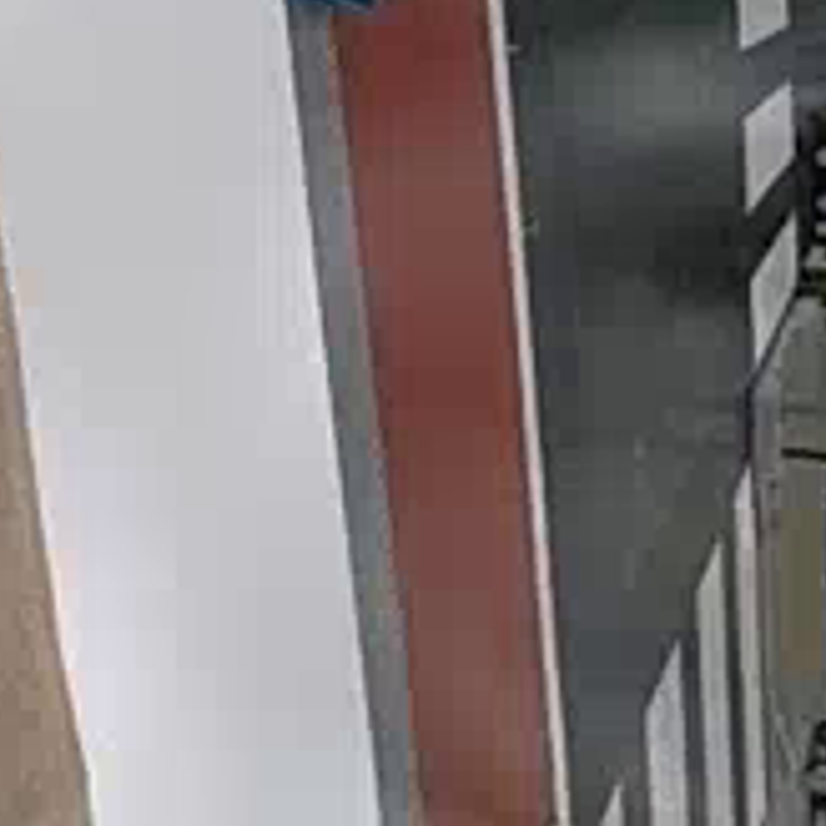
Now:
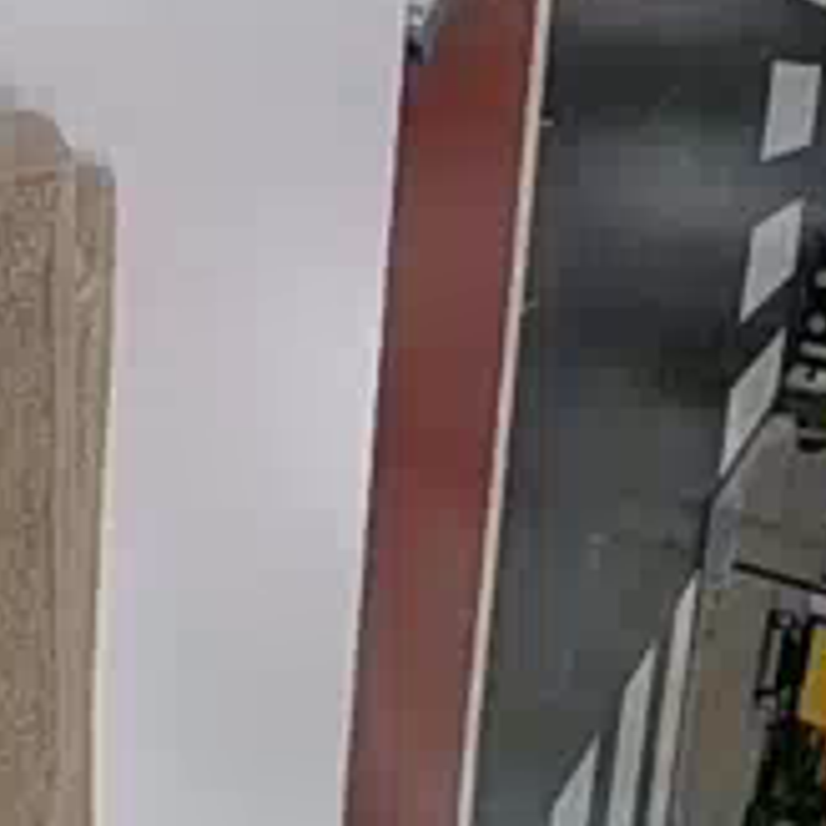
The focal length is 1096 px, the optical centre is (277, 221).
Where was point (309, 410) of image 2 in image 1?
[250, 313]
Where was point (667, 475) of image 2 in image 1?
[700, 377]
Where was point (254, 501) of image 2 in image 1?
[208, 404]
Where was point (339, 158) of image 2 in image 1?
[232, 69]
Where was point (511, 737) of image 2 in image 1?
[590, 656]
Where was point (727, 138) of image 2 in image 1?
[702, 35]
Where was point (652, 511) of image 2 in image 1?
[689, 414]
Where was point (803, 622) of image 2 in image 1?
out of view
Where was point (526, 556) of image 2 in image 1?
[573, 477]
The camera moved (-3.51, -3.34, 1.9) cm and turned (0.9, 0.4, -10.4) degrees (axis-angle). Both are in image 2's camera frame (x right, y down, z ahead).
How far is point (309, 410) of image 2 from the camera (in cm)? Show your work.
In image 1: (250, 313)
Lens distortion: small
Without the rotation = (250, 313) rotated by (-0.9, -0.4, 10.4) degrees = (225, 323)
Shift in y = 323 - 410 = -87 px
Pixels from centre = 323 - 221 = 102 px
Depth = (focal length × move down - pixels from centre × move ahead) / shift = (1096 × (-3.34) - 102 × 1.9) / (-87) = (-3660.64 - 193.8) / (-87) = -3854.44 / (-87) = 44.3 cm
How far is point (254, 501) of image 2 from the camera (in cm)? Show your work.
In image 1: (208, 404)
Lens distortion: small
Without the rotation = (208, 404) rotated by (-0.9, -0.4, 10.4) degrees = (167, 406)
Shift in y = 406 - 501 = -95 px
Pixels from centre = 406 - 221 = 185 px
Depth = (focal length × move down - pixels from centre × move ahead) / shift = (1096 × (-3.34) - 185 × 1.9) / (-95) = (-3660.64 - 351.5) / (-95) = -4012.14 / (-95) = 42.2 cm
